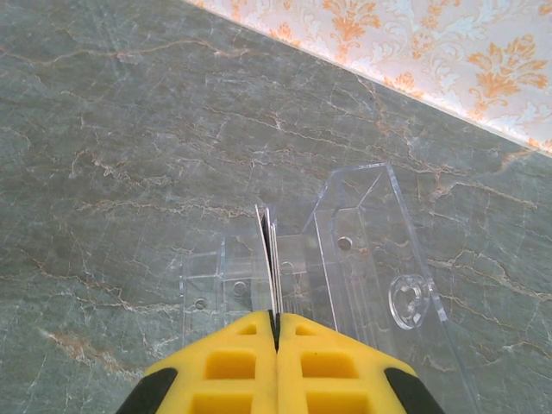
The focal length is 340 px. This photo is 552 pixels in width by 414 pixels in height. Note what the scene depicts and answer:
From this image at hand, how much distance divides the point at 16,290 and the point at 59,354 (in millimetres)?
52

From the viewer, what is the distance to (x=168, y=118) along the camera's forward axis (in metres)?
0.28

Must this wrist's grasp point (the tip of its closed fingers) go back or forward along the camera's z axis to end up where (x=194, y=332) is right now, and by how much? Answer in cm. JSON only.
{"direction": "forward", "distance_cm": 9.8}

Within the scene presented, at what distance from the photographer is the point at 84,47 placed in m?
0.34

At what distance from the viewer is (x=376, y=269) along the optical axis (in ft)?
0.70

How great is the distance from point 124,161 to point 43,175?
5.8 cm

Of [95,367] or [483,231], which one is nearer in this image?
[95,367]

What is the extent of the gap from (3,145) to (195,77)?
0.17 metres

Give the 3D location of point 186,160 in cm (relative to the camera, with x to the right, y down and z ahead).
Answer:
(-7.1, -3.3, 25.9)

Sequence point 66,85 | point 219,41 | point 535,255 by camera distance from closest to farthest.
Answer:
point 535,255 < point 66,85 < point 219,41

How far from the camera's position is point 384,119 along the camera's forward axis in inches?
11.43

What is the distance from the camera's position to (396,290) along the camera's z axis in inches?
8.17

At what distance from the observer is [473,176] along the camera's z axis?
258 mm

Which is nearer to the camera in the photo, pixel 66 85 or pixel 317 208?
pixel 317 208

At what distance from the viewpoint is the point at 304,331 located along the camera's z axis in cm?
8.0

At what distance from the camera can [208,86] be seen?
1.011 ft

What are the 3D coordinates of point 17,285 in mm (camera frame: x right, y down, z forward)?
(-159, 49, 203)

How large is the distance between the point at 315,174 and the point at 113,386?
183 mm

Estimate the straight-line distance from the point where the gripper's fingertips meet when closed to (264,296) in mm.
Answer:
112

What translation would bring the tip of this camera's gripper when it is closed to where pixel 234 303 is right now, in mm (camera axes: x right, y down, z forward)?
(-27, 24, 107)

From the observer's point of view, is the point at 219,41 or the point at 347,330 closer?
the point at 347,330

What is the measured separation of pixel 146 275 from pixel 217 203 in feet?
0.22

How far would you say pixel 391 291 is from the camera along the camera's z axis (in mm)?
207

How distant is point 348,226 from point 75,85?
274 millimetres

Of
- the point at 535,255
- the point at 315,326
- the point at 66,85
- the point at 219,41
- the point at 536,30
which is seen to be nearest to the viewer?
the point at 315,326

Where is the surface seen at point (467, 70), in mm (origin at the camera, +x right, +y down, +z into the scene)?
(161, -115, 287)

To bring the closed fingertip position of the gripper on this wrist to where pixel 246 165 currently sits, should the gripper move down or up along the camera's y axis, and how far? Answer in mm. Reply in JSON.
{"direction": "up", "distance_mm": 65}
